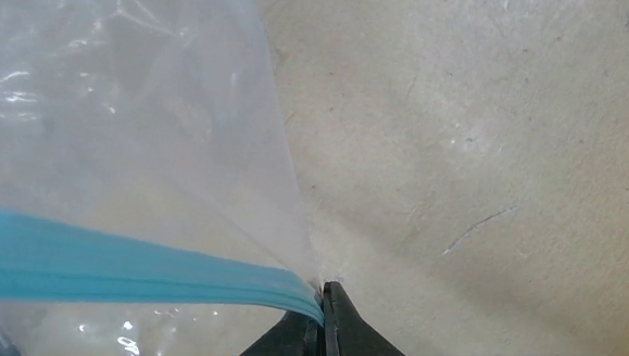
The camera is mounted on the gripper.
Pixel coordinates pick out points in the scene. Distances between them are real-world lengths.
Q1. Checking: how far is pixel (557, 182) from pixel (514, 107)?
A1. 3.4 centimetres

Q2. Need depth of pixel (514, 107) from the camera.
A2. 18.8 centimetres

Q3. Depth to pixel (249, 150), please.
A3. 25.5 centimetres

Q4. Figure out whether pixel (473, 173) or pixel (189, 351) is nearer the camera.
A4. pixel (473, 173)

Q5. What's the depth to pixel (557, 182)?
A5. 17.9 centimetres

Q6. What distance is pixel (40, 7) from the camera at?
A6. 32.0 centimetres

